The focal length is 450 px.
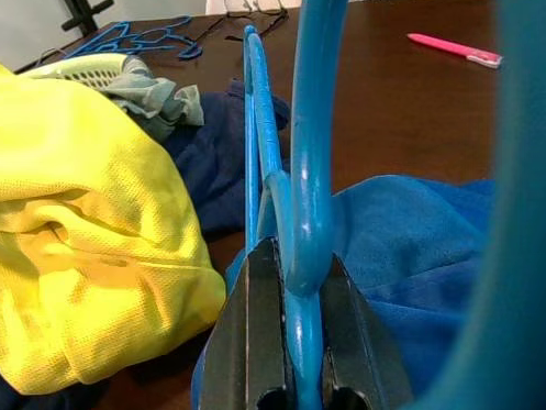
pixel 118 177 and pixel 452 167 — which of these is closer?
pixel 118 177

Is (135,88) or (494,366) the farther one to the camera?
(135,88)

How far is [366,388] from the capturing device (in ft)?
0.22

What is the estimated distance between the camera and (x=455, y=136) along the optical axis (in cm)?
33.5

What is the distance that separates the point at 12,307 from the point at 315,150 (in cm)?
19.0

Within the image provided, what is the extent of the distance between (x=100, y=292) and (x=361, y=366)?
0.547 ft

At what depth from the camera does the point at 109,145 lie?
0.728ft

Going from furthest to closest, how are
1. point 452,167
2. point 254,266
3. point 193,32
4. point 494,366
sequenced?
point 193,32 > point 452,167 > point 254,266 > point 494,366

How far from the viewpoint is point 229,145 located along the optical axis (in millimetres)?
348

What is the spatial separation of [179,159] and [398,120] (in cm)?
18.3

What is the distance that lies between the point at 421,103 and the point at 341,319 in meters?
0.34

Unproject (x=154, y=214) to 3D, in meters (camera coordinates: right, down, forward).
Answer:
(-0.059, 0.005, 0.216)

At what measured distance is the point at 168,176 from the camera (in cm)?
24.2

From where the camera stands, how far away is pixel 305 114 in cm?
7.3

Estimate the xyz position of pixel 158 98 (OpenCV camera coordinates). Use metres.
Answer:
(-0.087, -0.081, 0.332)

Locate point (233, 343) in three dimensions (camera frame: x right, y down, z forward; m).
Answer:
(-0.007, 0.022, 0.073)

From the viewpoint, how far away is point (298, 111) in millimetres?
73

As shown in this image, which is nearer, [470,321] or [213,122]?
[470,321]

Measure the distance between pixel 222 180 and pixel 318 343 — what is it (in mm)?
269

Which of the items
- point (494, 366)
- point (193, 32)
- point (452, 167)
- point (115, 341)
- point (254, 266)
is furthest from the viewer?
point (193, 32)

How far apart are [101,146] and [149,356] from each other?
0.11m

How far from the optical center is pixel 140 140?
0.775 feet

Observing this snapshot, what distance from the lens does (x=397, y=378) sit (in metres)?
0.07
